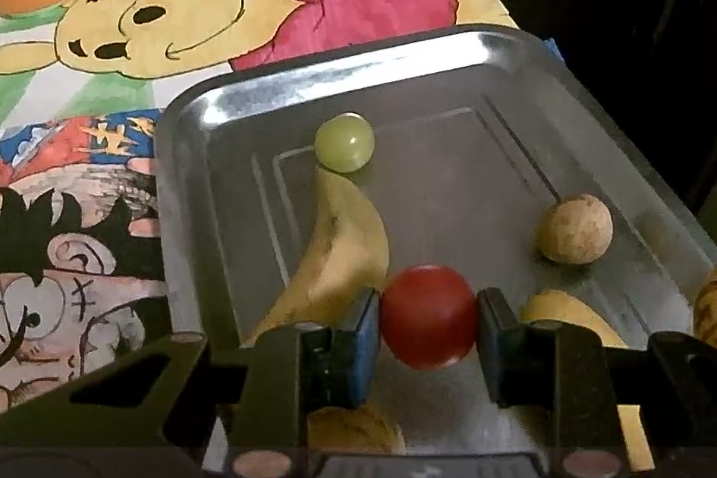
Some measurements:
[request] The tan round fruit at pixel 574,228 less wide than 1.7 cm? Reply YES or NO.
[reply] NO.
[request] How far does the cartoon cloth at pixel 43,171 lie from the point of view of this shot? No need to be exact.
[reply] The range from the camera to the cartoon cloth at pixel 43,171 is 23 cm.
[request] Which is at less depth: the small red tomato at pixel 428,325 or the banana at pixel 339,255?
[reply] The small red tomato at pixel 428,325 and the banana at pixel 339,255 differ in depth, and the closer of them is the small red tomato.
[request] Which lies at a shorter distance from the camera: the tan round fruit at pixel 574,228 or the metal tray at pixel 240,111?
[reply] In the depth comparison of the tan round fruit at pixel 574,228 and the metal tray at pixel 240,111, the closer one is the tan round fruit.
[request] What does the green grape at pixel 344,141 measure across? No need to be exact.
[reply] From the image, the width of the green grape at pixel 344,141 is estimated at 3 cm.
